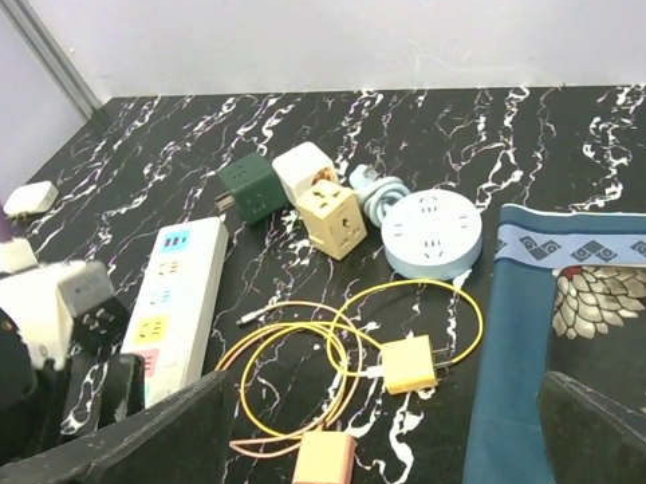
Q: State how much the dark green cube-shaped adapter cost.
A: Can't tell from the photo.
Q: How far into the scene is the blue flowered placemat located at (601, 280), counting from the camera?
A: 45.9 cm
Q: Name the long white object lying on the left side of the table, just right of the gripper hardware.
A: It is a white power strip with colored socket panels.
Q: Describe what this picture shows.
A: A black marble-patterned tabletop holds several power adapters, a power strip, chargers with cables and a blue-bordered mat, with dark gripper parts at the edges.
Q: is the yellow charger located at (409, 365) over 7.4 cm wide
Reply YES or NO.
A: NO
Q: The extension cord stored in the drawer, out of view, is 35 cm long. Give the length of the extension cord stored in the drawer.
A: 35 cm
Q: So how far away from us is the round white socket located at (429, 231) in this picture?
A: 52.3 cm
